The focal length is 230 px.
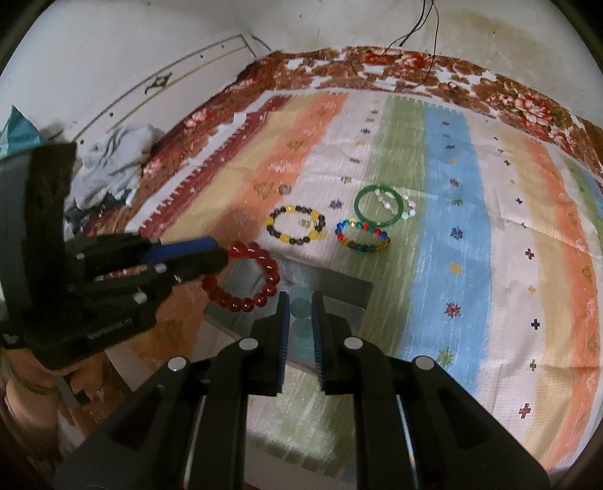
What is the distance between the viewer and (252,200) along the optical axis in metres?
0.387

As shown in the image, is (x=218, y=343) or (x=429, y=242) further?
(x=429, y=242)

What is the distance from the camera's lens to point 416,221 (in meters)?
0.306

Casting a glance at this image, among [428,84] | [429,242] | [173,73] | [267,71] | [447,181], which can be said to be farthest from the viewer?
[267,71]

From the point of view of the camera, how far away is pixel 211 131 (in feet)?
1.950

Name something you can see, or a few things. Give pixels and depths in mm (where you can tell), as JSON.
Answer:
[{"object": "tray", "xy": [339, 288], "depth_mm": 231}, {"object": "red bracelet", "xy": [245, 279]}, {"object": "pale aqua bead bracelet", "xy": [302, 320]}]

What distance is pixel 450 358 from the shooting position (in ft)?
0.631

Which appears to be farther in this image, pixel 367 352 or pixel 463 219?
pixel 463 219

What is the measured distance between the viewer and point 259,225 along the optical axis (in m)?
0.350

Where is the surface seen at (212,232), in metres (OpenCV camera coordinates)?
(-0.146, -0.019, 0.359)

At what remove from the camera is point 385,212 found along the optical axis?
327mm

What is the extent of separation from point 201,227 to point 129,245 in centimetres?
24.5

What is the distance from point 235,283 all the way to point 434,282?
0.782 feet

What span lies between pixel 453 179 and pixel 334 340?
39.5 centimetres

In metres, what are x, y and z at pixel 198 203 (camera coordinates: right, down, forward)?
(-0.199, -0.079, 0.414)

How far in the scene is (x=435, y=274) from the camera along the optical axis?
257 millimetres

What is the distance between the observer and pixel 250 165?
0.453 meters

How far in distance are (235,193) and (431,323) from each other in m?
0.376
